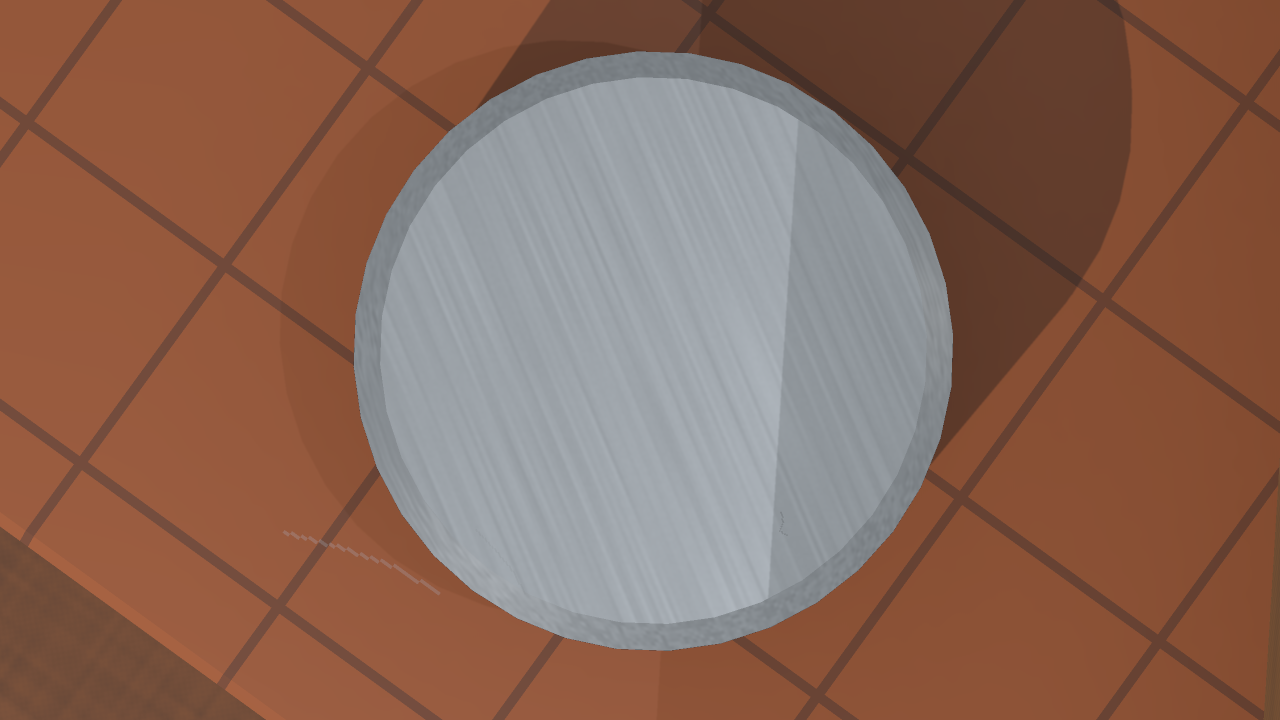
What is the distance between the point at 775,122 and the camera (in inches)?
21.29

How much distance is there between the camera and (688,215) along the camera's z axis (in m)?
0.541

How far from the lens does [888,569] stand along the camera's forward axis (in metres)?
0.575

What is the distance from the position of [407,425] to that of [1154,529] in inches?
4.57

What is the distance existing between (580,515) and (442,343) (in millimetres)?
31

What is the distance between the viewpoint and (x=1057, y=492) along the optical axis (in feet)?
1.887

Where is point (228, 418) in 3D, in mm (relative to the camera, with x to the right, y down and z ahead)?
(-62, 9, 575)

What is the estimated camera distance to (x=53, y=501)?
0.575 metres

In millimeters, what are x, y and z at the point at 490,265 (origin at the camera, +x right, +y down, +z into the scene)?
(-21, -13, 540)

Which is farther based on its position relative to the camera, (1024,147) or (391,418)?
(1024,147)

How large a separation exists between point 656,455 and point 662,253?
28mm

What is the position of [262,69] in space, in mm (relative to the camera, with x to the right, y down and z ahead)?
(-57, -44, 576)

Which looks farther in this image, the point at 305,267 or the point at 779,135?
the point at 305,267

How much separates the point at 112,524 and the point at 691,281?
0.099 m

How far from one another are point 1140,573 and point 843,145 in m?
0.084

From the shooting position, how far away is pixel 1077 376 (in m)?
0.575

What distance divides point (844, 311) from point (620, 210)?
35 mm

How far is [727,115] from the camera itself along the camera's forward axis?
0.541 metres

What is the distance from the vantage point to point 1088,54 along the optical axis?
57.6 cm

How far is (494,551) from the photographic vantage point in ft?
1.772

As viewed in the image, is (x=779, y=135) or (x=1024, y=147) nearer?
(x=779, y=135)
